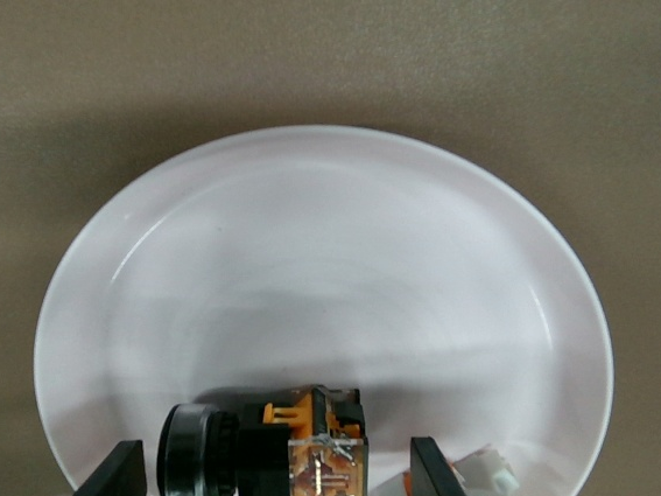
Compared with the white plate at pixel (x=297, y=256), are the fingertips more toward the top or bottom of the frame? bottom
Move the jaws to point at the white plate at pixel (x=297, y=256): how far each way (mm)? right 8 mm and up 70 mm
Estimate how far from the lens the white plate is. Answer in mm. 145 mm
